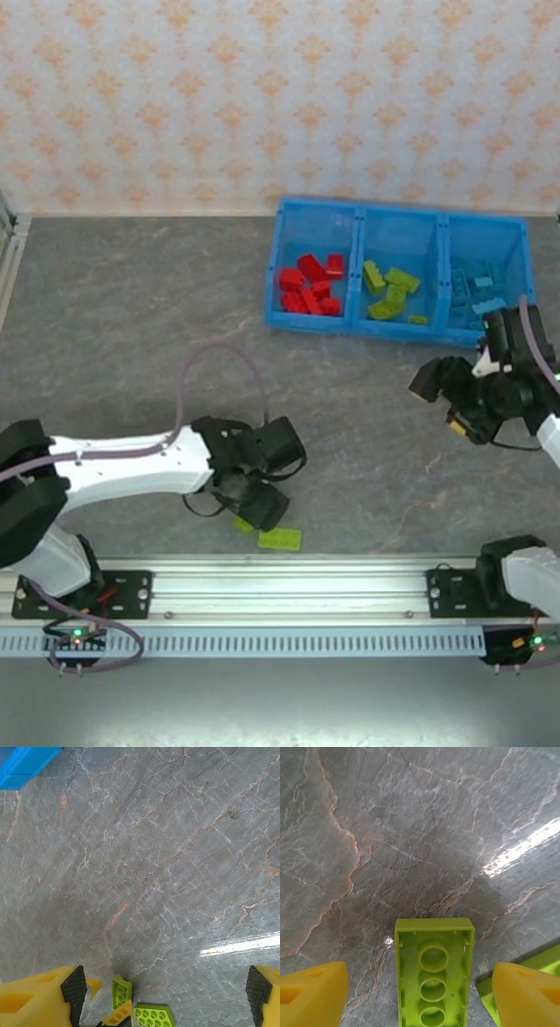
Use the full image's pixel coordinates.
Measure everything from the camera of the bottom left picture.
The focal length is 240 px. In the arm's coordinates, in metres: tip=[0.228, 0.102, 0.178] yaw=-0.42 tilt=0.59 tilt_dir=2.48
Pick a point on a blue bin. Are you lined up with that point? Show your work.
Blue bin: pixel (15, 761)
Going straight down, the gripper lands at: (261, 876)
Error right in the picture: about -0.273 m
Error up in the picture: about 0.113 m
Picture right, in the arm's axes = (cos(yaw), sin(yaw)) = (cos(-0.42), sin(-0.42)) = (0.913, -0.408)
Picture up, in the arm's axes = (-sin(yaw), cos(yaw)) = (0.408, 0.913)
Move = error right * picture right + error up * picture up = -0.273 * (0.913, -0.408) + 0.113 * (0.408, 0.913) = (-0.203, 0.215) m
Target = tip + move = (0.228, 0.102) + (-0.203, 0.215) = (0.025, 0.317) m
Length of the move = sqrt((-0.203)^2 + 0.215^2) = 0.296 m
Lined up (within 0.02 m)? 0.296 >= 0.02, so no
